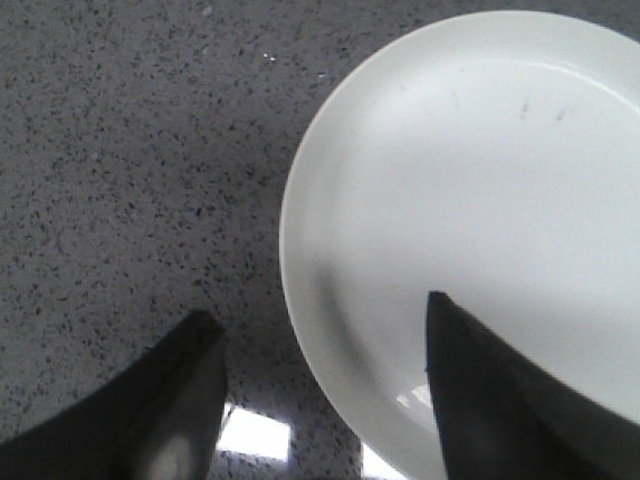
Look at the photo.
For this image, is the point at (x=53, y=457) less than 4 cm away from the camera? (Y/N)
N

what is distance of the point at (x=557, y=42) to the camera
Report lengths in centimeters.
22.3 cm

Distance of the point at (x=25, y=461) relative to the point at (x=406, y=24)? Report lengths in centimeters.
22.3 cm

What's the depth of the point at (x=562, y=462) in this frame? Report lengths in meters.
0.070 m

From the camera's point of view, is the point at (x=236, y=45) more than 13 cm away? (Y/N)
Y

